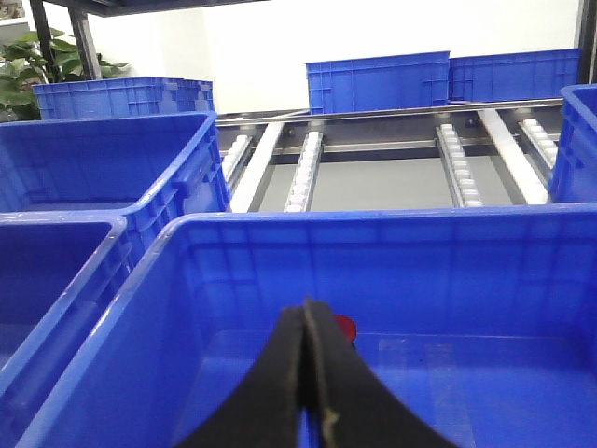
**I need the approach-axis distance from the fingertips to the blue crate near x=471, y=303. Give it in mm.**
306

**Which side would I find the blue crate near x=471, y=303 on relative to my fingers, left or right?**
right

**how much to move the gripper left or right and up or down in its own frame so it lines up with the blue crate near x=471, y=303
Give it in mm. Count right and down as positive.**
177, 180

